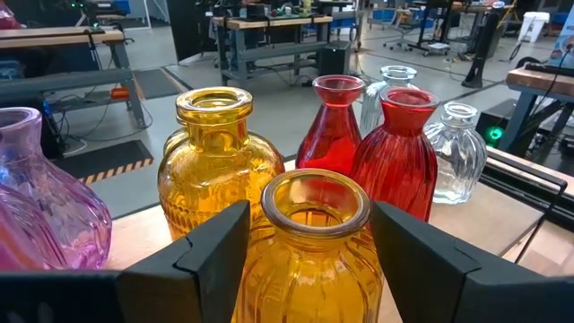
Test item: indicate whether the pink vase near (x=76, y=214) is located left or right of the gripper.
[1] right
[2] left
[2] left
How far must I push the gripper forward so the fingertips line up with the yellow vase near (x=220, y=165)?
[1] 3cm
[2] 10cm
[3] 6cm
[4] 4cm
[1] 3cm
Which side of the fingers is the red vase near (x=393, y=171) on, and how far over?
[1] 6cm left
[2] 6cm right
[2] 6cm right
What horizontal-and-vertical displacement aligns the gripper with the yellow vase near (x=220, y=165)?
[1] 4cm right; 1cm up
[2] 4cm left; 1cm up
[2] 4cm left; 1cm up
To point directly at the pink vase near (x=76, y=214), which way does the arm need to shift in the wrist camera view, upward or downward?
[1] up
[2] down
[2] down
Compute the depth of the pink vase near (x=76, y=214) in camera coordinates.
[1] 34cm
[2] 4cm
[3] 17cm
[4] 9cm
[3] 17cm
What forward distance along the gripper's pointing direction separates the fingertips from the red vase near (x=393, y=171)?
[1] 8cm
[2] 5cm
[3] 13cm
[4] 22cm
[1] 8cm
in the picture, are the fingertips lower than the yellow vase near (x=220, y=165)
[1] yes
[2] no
[1] yes
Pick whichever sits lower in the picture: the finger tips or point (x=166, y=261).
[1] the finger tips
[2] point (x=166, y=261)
[2] point (x=166, y=261)
